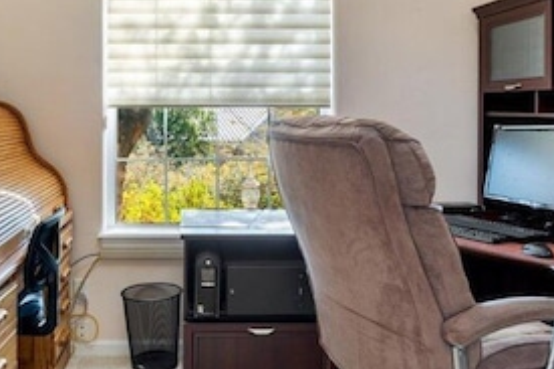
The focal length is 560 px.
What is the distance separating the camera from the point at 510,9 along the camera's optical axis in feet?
9.59

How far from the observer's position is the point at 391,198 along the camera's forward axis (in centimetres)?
156

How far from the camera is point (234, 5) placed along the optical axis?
120 inches

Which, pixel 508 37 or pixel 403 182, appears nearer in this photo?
pixel 403 182

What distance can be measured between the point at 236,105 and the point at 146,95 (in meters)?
0.51

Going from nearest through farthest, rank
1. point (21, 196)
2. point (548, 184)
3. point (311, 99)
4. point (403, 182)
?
point (403, 182) → point (21, 196) → point (548, 184) → point (311, 99)

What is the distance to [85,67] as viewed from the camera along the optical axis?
2.93 m

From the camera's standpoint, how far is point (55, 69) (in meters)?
2.90

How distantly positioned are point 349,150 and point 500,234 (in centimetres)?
122

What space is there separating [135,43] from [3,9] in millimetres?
757

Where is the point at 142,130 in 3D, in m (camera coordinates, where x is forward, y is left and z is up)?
(3.18, 0.79, 0.32)

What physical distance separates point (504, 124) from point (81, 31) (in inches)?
91.6

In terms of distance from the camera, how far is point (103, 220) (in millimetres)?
3052

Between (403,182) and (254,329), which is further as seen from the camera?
(254,329)

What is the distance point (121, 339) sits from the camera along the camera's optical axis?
3.11 meters

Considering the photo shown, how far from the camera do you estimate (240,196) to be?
3.29m

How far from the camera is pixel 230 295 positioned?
253 cm

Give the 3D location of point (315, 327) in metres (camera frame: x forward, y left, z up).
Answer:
(2.56, -0.14, -0.60)

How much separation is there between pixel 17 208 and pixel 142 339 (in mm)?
1134

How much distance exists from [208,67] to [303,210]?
1.54 m

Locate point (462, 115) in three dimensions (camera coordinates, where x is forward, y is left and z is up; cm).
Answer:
(335, -101, 40)

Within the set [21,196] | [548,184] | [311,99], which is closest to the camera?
[21,196]
